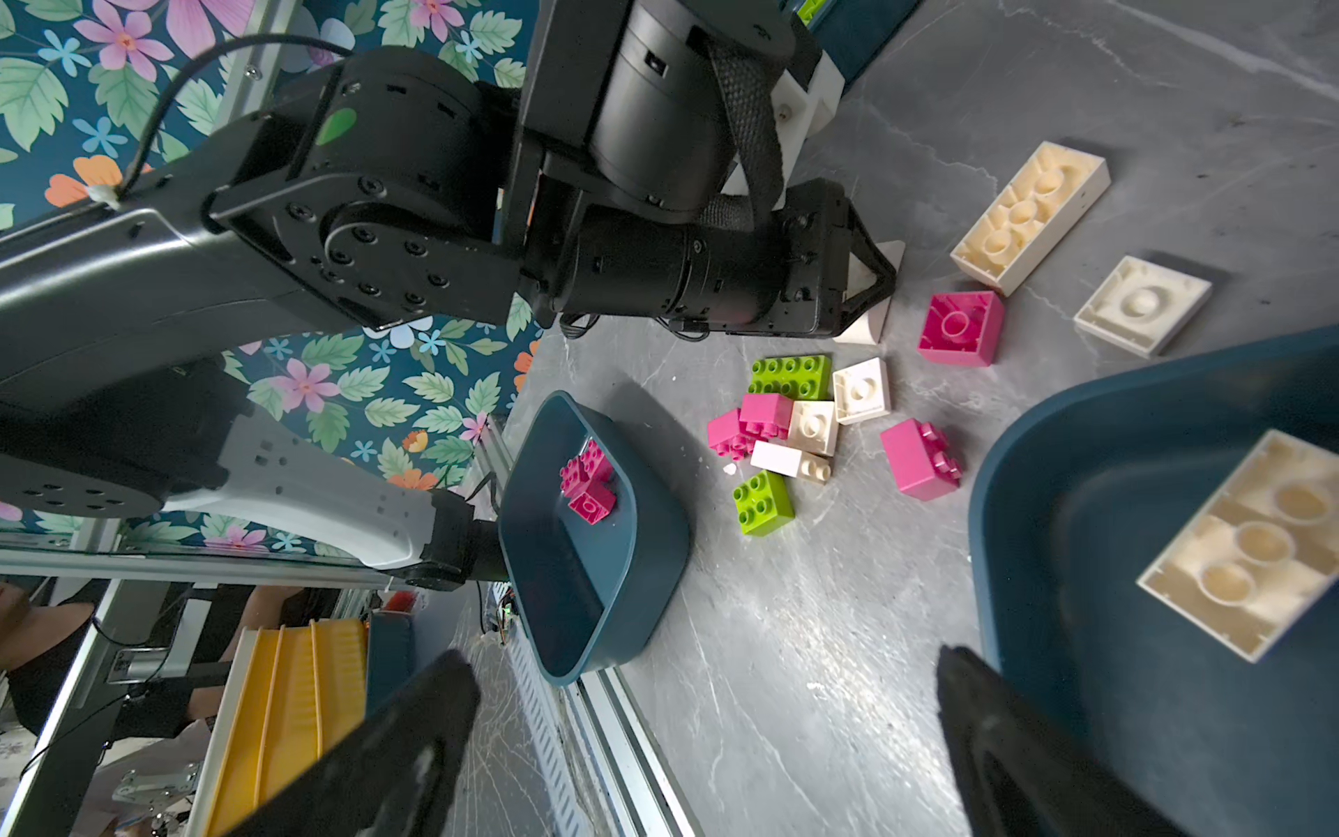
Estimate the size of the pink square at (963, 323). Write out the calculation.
Real span ≈ 3.7 cm
Edge pixels: (953, 364), (971, 292)
Apparent span = √((971 − 953)² + (364 − 292)²) = 74 px
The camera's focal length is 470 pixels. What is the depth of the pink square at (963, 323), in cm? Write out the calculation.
Distance = focal length × real span / apparent span = 470 × 3.7 / 74 = 23.5 cm
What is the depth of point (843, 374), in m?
0.30
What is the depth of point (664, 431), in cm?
43.9
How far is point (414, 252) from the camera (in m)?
0.15
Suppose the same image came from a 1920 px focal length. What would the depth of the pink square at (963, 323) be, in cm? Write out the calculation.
Distance = focal length × real span / apparent span = 1920 × 3.7 / 74 = 96.0 cm
